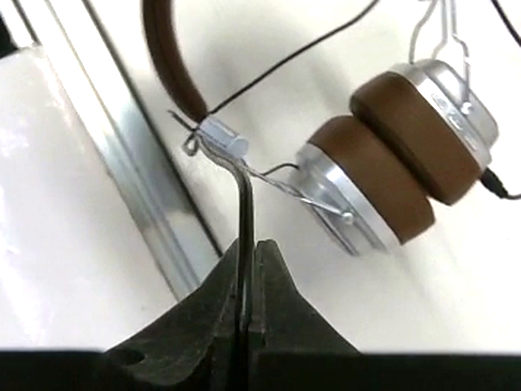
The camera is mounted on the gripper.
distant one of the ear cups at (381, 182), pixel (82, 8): Pixel (82, 8)
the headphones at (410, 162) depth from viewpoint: 27 centimeters
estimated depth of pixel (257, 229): 40 centimeters
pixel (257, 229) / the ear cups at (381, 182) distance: 15 centimeters
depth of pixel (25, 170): 37 centimeters
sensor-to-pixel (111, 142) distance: 39 centimeters
